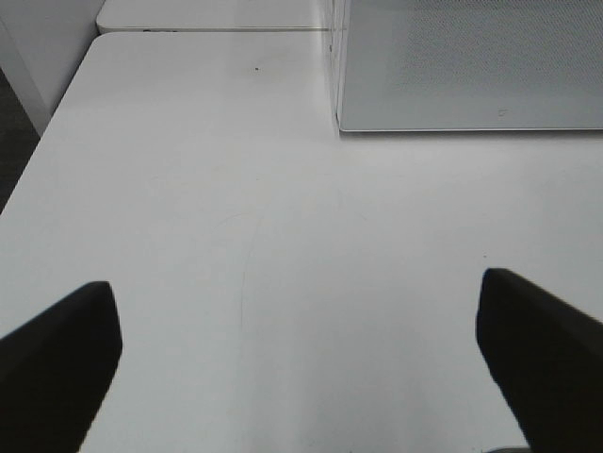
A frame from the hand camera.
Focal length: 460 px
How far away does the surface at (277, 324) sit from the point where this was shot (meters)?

0.394

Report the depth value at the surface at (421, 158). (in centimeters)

52.6

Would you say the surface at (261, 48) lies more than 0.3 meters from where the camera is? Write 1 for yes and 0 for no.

1

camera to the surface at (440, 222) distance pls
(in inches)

18.4

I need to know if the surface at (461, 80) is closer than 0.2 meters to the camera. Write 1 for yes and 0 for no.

0

